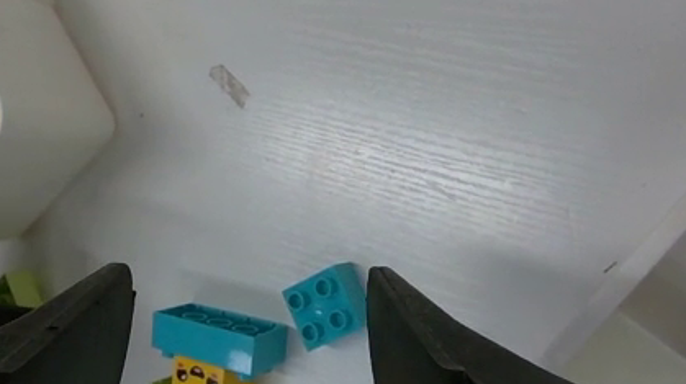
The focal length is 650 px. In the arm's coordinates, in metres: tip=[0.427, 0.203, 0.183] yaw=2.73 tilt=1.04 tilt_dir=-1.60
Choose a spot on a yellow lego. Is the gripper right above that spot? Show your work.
Yellow lego: pixel (200, 381)
Where the gripper would land: (453, 259)
Offset right in the picture: about -0.119 m
Offset up in the picture: about -0.063 m
Picture right, in the arm's axes = (cos(yaw), sin(yaw)) = (cos(2.73), sin(2.73)) = (-0.916, 0.400)
Picture up, in the arm's axes = (-sin(yaw), cos(yaw)) = (-0.400, -0.916)
Move = offset right * picture right + offset up * picture up = -0.119 * (-0.916, 0.400) + (-0.063) * (-0.400, -0.916) = (0.134, 0.010) m
Target = tip + move = (0.427, 0.203) + (0.134, 0.010) = (0.561, 0.213) m
Length of the move = sqrt(0.134^2 + 0.010^2) = 0.134 m
Lined up (within 0.02 m)? 0.134 >= 0.02, so no
